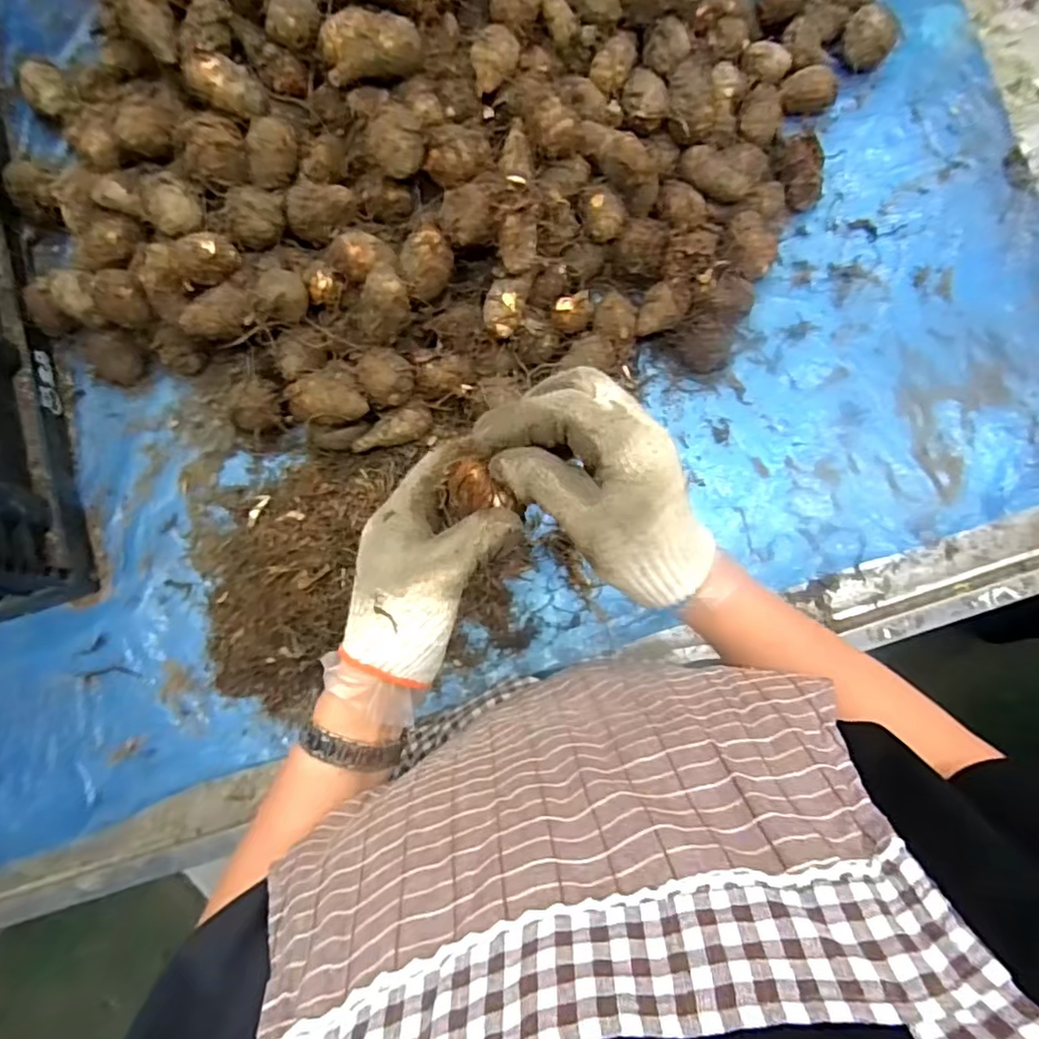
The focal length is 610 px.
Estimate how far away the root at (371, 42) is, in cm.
48.0
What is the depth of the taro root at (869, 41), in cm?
58.3
